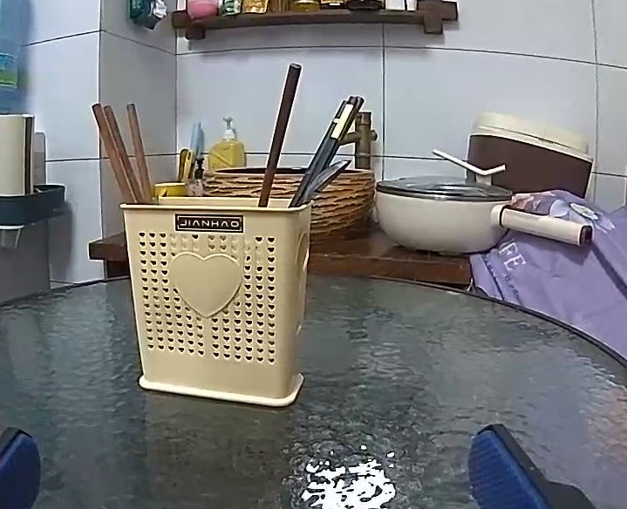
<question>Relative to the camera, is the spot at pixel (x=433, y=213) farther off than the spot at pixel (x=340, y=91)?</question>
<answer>No</answer>
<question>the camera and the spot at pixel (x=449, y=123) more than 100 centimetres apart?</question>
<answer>Yes</answer>
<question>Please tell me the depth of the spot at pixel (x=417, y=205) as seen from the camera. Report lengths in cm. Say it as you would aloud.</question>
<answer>Ninety-nine centimetres</answer>
